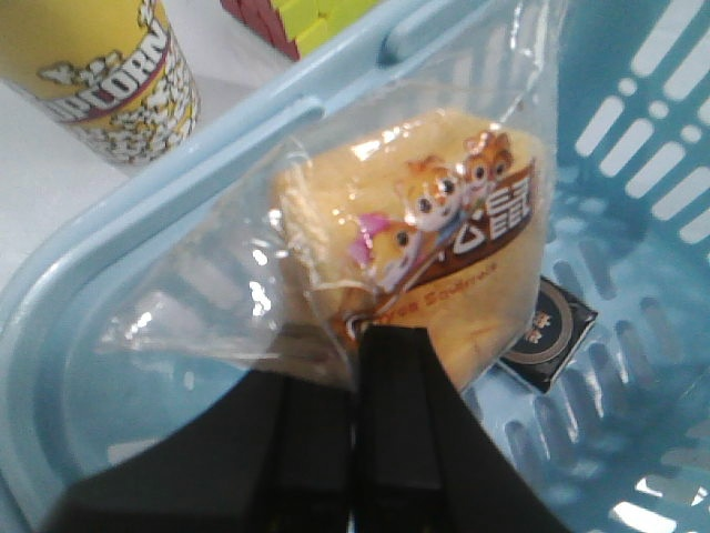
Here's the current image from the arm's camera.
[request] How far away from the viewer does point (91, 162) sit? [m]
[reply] 0.391 metres
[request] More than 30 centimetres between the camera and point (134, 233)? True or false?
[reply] False
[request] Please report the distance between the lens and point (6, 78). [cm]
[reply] 28.1 centimetres
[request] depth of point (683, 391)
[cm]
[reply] 30.3 centimetres
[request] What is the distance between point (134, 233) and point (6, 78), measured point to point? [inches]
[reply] 7.0 inches
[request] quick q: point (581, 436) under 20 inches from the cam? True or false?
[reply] True
